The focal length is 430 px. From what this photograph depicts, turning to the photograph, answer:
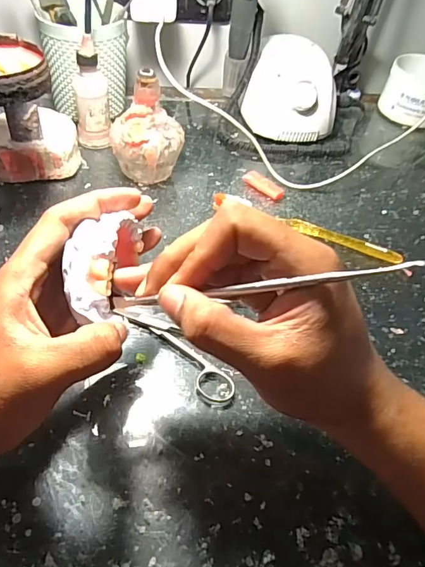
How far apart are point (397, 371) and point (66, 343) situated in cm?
27.1

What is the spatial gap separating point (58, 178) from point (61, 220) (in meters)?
0.249

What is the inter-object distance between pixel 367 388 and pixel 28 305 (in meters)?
0.169

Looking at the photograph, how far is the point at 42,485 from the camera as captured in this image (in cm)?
25.4

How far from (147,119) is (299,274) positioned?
11.54 inches

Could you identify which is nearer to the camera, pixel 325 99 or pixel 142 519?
pixel 142 519

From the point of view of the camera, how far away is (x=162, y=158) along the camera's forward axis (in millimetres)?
432

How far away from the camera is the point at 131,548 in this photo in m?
0.240

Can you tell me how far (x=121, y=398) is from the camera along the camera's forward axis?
298mm

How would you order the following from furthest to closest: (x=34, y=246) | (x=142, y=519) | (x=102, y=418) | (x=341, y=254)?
1. (x=341, y=254)
2. (x=102, y=418)
3. (x=142, y=519)
4. (x=34, y=246)

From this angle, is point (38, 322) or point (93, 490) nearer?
point (38, 322)

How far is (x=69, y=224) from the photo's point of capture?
0.228 metres

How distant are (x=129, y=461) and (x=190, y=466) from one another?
0.040 metres

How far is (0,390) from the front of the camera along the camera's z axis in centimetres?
18.6

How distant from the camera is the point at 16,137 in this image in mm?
419

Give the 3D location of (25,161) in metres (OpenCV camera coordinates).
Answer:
(-0.187, -0.122, 0.421)

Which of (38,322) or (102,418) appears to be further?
(102,418)

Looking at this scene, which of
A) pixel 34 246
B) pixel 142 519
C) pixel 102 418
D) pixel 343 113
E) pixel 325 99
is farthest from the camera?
pixel 343 113

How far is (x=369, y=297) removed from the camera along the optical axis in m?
0.398

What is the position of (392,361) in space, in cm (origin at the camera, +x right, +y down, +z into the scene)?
(14.5, 6.4, 35.6)

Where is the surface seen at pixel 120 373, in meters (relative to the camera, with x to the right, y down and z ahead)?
(-0.069, 0.067, 0.311)

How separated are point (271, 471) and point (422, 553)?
0.098m

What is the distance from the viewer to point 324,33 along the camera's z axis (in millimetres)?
583
